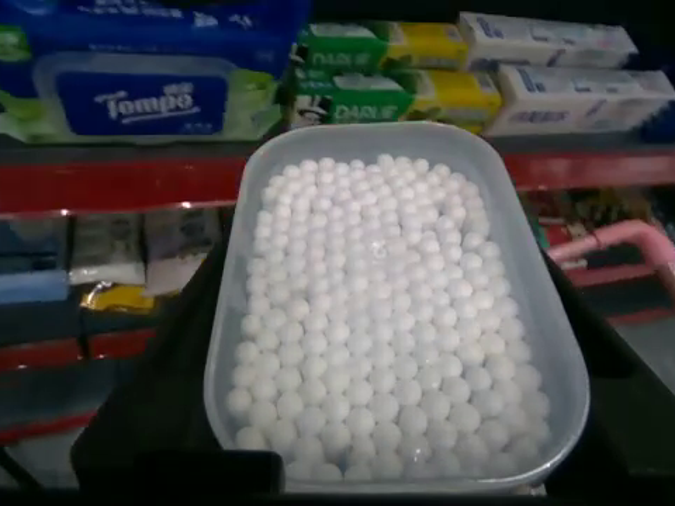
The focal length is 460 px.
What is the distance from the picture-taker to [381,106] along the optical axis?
369 millimetres

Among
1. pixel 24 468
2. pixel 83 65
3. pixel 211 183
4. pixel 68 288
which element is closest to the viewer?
pixel 83 65

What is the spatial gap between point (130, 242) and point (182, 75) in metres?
0.493

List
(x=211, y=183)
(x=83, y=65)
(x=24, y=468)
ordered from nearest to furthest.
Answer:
(x=83, y=65), (x=211, y=183), (x=24, y=468)

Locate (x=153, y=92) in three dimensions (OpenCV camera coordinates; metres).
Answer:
(-0.111, -0.097, 0.275)

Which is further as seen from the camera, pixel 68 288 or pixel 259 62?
pixel 68 288

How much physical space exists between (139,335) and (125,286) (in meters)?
0.077

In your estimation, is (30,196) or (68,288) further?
(68,288)

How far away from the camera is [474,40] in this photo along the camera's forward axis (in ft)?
1.396

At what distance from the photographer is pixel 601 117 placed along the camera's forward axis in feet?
1.562

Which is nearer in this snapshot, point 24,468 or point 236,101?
point 236,101

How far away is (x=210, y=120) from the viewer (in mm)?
313

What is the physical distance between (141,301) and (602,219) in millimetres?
971

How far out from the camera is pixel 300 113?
35.1 centimetres

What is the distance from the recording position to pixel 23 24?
22.8 cm

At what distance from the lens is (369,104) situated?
36.4cm

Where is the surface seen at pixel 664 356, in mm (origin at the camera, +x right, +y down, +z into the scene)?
(1103, 349, 1558)

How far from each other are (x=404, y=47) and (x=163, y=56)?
223 millimetres

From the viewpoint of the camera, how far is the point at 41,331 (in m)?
0.654

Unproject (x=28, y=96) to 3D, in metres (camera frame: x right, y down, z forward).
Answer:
(-0.179, -0.091, 0.263)

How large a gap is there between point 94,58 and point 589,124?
0.458 metres

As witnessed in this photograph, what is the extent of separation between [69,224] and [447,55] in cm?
58.5

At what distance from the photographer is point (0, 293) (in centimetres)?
63.7
